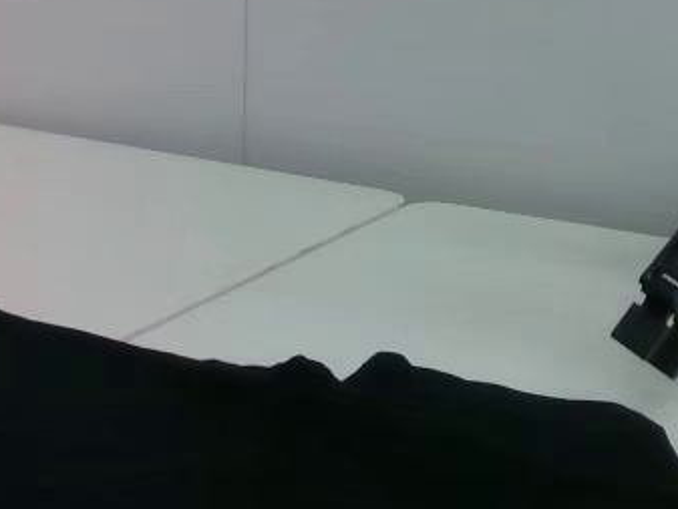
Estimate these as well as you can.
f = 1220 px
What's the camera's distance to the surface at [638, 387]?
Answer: About 59.3 cm from the camera.
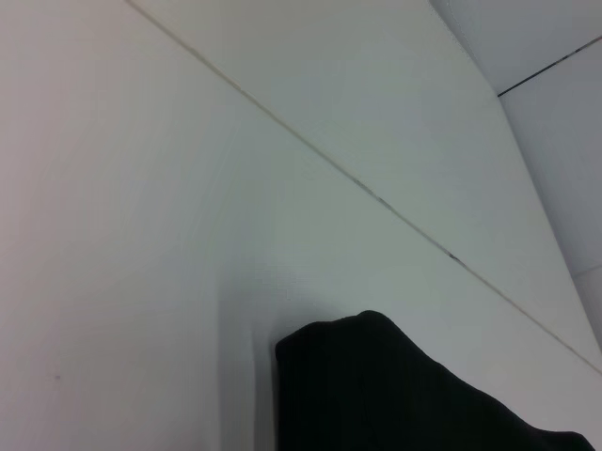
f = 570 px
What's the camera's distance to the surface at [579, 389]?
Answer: About 61.7 cm from the camera.
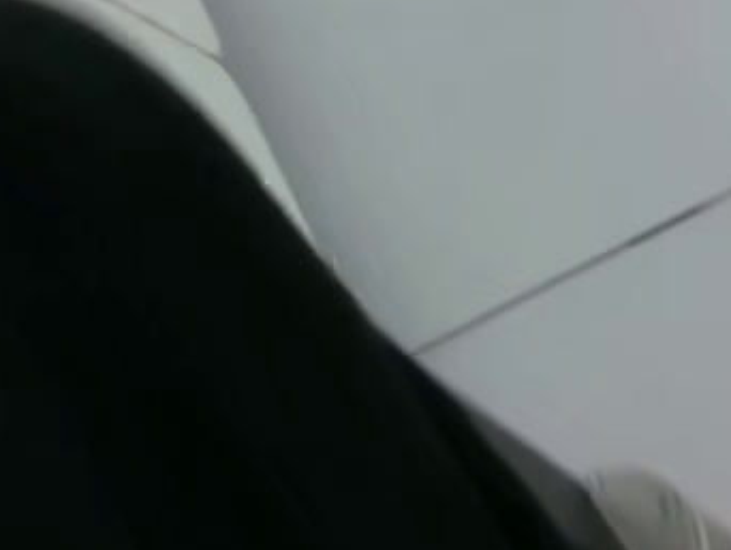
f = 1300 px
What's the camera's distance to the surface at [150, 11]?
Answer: About 65.6 cm from the camera.
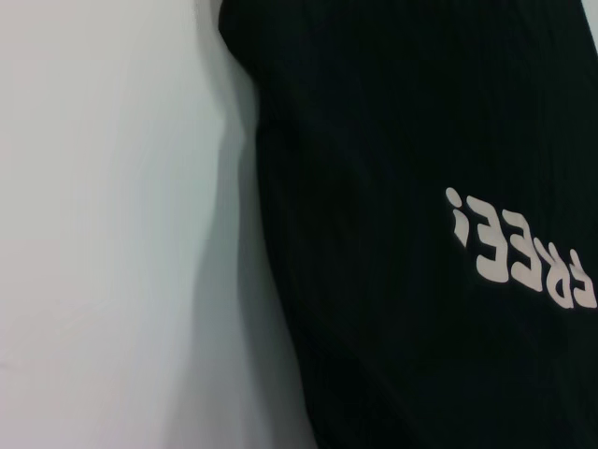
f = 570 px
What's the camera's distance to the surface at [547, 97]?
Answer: About 50.0 cm from the camera.
